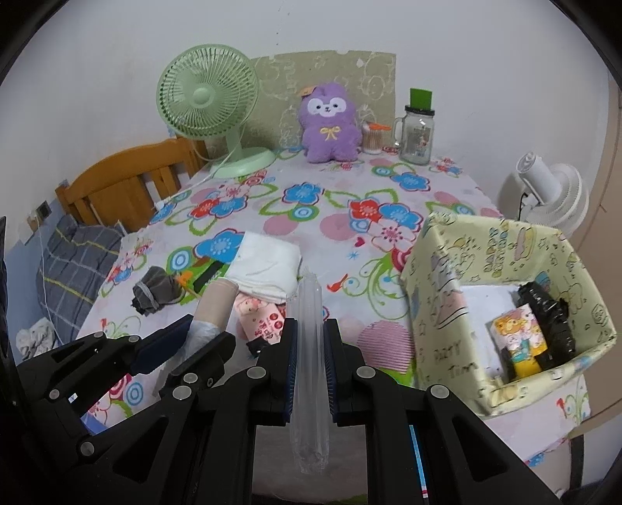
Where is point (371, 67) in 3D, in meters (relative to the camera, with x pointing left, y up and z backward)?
(-0.159, 0.511, -0.442)

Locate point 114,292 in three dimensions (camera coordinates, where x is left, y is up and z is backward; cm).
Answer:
(30.5, -4.1, -28.3)

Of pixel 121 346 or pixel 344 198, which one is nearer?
pixel 121 346

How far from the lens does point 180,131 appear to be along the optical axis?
0.40 meters

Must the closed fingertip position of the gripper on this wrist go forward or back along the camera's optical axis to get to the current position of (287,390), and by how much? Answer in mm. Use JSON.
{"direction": "back", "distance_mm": 56}

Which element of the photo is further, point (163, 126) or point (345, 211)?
point (163, 126)

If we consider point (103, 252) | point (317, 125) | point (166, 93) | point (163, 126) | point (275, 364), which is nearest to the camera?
point (275, 364)

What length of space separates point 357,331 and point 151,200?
89.8cm

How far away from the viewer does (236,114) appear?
395 mm

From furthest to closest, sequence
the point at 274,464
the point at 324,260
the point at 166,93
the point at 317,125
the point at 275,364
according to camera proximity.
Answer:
the point at 317,125, the point at 166,93, the point at 324,260, the point at 274,464, the point at 275,364

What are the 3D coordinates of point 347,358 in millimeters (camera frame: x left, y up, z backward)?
(-15, -37, -90)

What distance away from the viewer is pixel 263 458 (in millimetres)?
144

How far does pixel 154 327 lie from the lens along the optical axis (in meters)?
0.24

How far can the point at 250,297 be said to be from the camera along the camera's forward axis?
0.824ft

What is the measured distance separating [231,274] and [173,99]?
0.41 metres

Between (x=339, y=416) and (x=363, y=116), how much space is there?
0.68 meters

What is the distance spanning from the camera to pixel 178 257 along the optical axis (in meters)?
0.32

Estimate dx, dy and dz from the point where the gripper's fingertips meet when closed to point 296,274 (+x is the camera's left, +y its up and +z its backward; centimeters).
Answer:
(1.5, 2.7, -12.5)

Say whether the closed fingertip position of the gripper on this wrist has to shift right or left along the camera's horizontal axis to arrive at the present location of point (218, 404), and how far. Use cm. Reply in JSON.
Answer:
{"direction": "left", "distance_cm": 3.1}

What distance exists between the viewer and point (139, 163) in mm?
611

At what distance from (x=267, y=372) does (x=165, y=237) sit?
38.7 cm

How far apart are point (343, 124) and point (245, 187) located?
0.859ft

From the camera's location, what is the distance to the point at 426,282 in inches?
6.79

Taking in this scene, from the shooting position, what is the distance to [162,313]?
10.00 inches

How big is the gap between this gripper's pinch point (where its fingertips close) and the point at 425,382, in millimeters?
104

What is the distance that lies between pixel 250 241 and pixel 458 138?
0.68m

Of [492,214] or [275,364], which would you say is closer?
[275,364]
